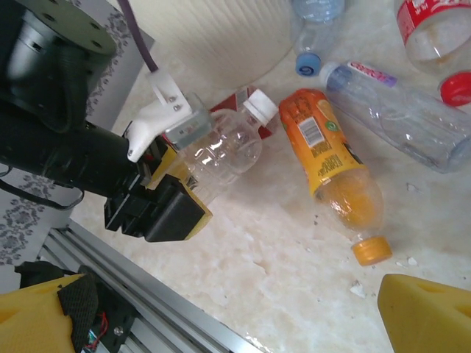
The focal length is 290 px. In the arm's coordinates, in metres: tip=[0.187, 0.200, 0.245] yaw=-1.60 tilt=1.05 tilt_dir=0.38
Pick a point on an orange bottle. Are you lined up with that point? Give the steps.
Orange bottle: pixel (327, 159)
Where the gripper would land, going straight down: (381, 311)
Gap right in the picture ≈ -0.009 m
Gap up in the picture ≈ 0.137 m
Picture right, in the arm's axes = (cos(yaw), sin(yaw)) = (cos(-1.60), sin(-1.60)) = (-0.029, -1.000)
Picture up, in the arm's axes = (-sin(yaw), cos(yaw)) = (1.000, -0.029)
Move = gap right × picture right + gap up × picture up = -0.009 × (-0.029, -1.000) + 0.137 × (1.000, -0.029) = (0.137, 0.005) m
New position = tip + move = (0.187, 0.200) + (0.137, 0.005) = (0.324, 0.205) m
Length of the move = √(0.137² + 0.005²) = 0.137 m
Lined up (within 0.02 m)? 0.137 ≥ 0.02, so no
